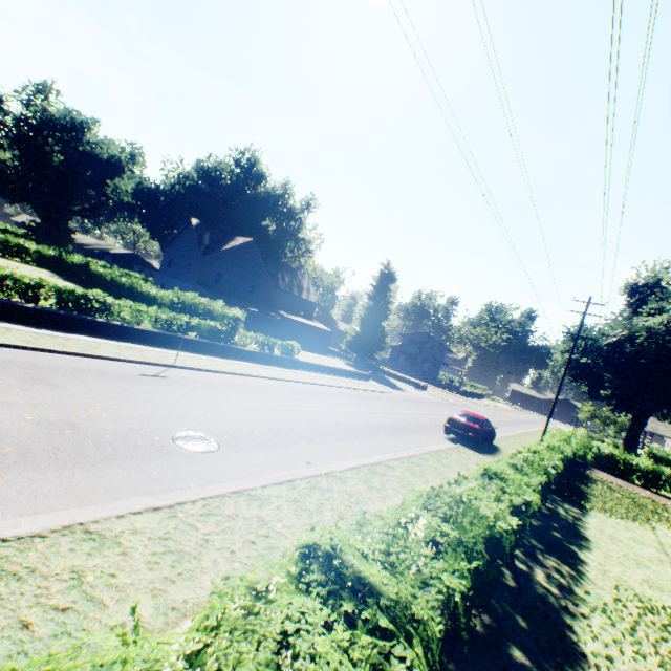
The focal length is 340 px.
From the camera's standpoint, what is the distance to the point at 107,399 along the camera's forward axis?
876 centimetres

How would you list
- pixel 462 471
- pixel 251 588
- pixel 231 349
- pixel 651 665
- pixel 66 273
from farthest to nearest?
pixel 66 273 → pixel 231 349 → pixel 462 471 → pixel 651 665 → pixel 251 588

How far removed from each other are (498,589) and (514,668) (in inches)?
69.6

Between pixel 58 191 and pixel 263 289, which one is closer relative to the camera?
pixel 263 289

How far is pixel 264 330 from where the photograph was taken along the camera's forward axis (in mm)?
44688

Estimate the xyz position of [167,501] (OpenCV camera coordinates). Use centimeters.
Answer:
(-273, 269, 543)

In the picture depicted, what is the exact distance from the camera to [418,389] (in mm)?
42125

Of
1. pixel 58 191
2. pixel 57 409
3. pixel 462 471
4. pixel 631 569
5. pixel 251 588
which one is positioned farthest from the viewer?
pixel 58 191

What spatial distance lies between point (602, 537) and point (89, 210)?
86.1 m

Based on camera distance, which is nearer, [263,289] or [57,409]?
[57,409]

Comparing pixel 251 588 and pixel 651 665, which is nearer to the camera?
pixel 251 588

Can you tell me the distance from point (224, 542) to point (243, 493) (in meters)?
1.45

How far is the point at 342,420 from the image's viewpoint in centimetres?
1463

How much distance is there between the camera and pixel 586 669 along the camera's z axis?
5000mm

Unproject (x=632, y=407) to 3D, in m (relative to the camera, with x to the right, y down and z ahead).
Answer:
(32.72, 7.91, 36.94)

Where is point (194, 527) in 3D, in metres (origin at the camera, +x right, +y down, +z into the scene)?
(-2.12, 2.90, 5.05)

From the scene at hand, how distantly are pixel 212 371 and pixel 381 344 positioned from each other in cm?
3606

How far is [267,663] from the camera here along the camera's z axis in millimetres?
1921

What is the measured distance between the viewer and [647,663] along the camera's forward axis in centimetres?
559

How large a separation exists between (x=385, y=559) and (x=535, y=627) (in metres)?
4.42

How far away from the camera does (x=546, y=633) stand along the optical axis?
18.0 feet

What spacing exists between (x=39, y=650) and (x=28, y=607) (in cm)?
50

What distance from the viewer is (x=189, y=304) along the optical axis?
23.6 m
